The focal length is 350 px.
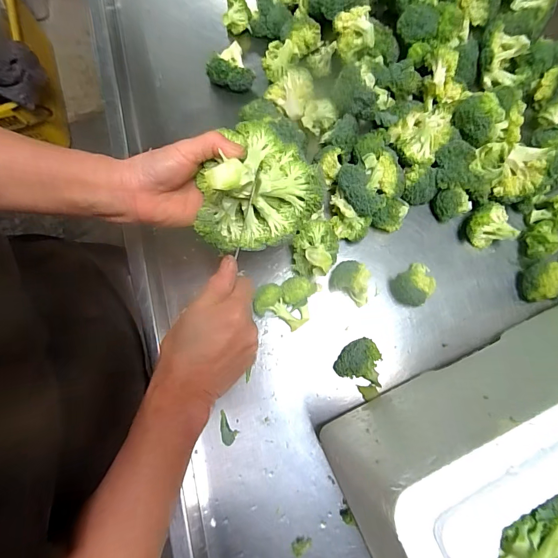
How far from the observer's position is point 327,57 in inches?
19.78

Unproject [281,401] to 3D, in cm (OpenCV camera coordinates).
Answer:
(0.3, 15.3, 44.0)

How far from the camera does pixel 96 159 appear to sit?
1.021 ft

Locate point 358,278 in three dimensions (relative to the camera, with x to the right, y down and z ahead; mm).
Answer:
(95, 0, 419)

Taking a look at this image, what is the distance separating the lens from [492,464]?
165 millimetres

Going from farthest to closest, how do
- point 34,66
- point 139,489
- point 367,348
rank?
point 34,66, point 367,348, point 139,489

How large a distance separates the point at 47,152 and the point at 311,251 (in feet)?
0.86

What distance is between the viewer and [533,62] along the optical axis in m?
0.49

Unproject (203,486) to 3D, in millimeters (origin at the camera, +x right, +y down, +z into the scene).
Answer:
(-91, 251, 425)

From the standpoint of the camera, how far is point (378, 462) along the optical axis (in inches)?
15.76

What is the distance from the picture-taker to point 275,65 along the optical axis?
0.51 meters

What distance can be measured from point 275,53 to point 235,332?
415mm

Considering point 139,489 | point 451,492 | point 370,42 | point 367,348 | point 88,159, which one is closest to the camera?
point 451,492

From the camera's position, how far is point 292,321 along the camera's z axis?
44.0 cm

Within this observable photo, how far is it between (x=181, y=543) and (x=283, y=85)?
1.876 ft

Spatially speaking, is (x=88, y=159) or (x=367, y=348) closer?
(x=88, y=159)

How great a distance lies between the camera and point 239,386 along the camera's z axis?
443mm

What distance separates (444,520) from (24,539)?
0.673ft

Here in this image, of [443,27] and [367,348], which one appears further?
[443,27]

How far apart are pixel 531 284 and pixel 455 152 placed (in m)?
0.19

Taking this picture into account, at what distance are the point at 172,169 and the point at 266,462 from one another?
0.35m

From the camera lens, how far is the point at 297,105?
0.49 metres

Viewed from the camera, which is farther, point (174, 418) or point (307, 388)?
point (307, 388)
